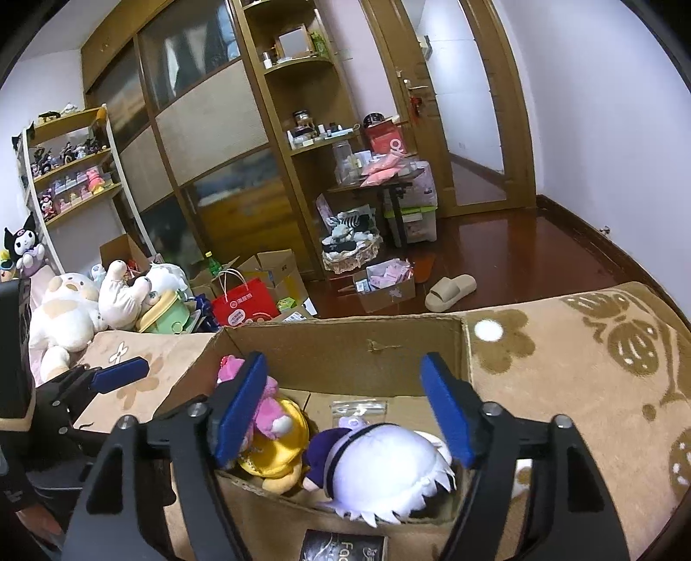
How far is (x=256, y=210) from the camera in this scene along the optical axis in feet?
4.47

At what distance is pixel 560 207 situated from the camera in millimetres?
1255

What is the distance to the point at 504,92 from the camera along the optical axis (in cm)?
116.4

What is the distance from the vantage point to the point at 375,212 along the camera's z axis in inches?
57.21

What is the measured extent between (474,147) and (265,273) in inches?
61.31

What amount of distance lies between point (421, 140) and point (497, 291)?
3.541 feet

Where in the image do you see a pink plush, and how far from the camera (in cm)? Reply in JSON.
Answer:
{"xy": [269, 406], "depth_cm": 19.9}

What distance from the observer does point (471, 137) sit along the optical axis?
144.3 cm

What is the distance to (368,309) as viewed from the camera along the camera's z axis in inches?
43.44

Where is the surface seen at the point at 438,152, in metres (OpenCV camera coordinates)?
(0.615, -0.875, 1.506)

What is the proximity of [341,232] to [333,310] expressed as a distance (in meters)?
0.36

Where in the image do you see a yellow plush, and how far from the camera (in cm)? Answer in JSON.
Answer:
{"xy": [271, 449], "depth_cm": 19.8}

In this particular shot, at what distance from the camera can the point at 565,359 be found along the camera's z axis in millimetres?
205

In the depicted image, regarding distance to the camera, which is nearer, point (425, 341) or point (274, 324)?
point (425, 341)

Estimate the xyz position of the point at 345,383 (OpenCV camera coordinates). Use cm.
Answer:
(0.1, 10.1, 26.5)

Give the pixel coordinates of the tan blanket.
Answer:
[583,367]

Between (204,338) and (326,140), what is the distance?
99.7 cm

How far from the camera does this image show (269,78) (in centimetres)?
91.7

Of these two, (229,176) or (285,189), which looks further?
(229,176)

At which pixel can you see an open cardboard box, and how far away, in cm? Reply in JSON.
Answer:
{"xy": [345, 345], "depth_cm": 23.1}

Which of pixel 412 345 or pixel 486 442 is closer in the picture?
pixel 486 442
